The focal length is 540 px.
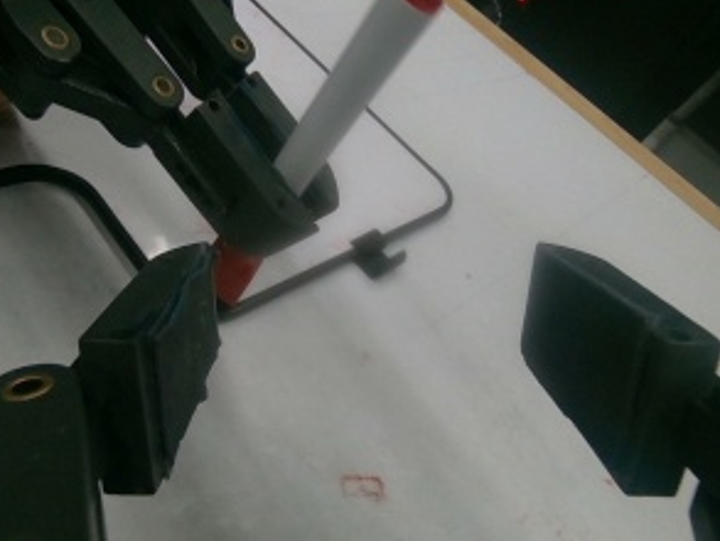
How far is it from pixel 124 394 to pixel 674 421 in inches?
2.82

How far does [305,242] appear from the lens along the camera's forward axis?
210mm

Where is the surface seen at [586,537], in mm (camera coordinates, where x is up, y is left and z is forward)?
(-89, -75, 183)

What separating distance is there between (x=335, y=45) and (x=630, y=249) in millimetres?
216

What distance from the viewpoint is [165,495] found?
0.447 ft

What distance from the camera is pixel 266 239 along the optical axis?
129 mm

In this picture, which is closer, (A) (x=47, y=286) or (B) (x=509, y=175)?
(A) (x=47, y=286)

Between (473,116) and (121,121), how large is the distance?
0.890 ft

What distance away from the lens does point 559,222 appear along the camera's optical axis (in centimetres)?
30.6

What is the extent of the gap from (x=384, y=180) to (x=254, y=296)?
0.103m

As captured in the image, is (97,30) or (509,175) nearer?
(97,30)

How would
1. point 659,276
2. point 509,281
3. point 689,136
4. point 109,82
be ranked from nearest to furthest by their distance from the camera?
point 109,82, point 509,281, point 659,276, point 689,136

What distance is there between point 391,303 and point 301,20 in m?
0.216

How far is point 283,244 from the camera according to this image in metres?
0.132

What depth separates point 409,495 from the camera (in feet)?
0.543

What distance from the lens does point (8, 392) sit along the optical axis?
6.3 cm

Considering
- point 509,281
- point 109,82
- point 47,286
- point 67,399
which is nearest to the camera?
point 67,399

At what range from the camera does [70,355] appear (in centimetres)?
14.8

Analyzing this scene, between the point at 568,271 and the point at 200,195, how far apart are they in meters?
0.083

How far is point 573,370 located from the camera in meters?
0.087

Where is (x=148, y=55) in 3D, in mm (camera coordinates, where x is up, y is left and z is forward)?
(47, 46, 112)

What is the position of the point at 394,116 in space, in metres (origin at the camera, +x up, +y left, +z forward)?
(0.088, -0.019, 0.307)

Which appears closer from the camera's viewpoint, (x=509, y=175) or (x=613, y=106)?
(x=509, y=175)
